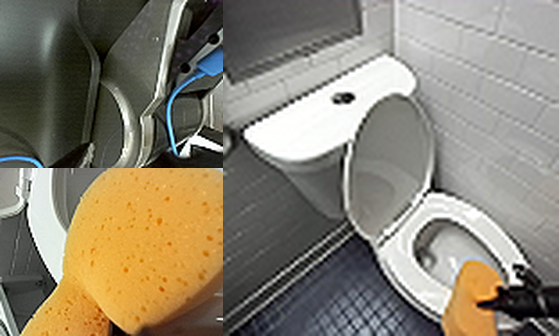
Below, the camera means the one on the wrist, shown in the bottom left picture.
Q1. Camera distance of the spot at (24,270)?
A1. About 86.5 centimeters.

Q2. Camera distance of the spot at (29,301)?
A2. About 92.1 centimeters.

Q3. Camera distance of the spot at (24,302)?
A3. About 89.5 centimeters.

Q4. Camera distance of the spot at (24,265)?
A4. About 84.1 centimeters.

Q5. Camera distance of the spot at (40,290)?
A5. About 100.7 centimeters.

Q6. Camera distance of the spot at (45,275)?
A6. About 100.5 centimeters.

